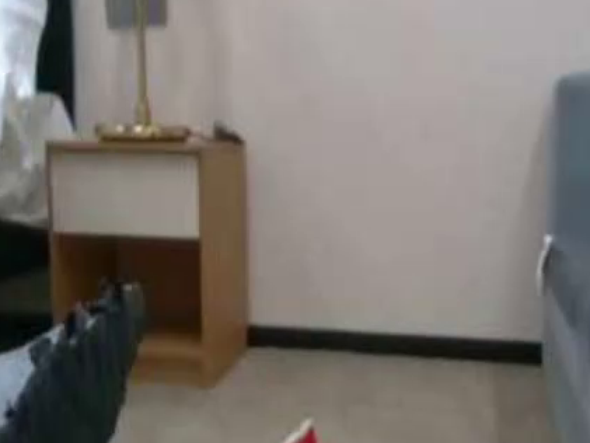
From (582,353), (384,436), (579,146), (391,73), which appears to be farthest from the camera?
(391,73)

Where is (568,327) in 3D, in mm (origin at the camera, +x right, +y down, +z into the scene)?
(444, 128, 1061)

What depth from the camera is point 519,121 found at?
177.0 cm

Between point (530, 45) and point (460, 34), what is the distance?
18.2cm

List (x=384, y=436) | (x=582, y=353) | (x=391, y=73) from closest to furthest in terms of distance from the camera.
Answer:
(x=582, y=353) → (x=384, y=436) → (x=391, y=73)

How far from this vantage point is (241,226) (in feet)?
6.29

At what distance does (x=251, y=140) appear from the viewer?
1956 millimetres

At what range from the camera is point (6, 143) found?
1.51 metres

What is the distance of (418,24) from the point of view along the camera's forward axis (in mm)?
1822

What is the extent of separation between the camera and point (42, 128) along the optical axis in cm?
190.4

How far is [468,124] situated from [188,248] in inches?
32.08

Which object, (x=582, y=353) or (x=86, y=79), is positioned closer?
(x=582, y=353)

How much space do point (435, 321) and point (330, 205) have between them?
1.244 feet

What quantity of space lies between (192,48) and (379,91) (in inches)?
20.93

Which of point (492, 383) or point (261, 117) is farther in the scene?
point (261, 117)

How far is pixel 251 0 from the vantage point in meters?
1.93

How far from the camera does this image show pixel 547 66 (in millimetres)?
1743

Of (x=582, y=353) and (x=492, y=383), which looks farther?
(x=492, y=383)

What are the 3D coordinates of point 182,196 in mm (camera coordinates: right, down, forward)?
(-257, -39, 1648)

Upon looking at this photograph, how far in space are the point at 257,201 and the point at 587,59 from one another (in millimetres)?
929

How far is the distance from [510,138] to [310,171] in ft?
1.79

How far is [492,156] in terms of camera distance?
1793mm

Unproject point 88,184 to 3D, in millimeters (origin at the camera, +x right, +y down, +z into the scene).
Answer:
(-482, -61, 1692)
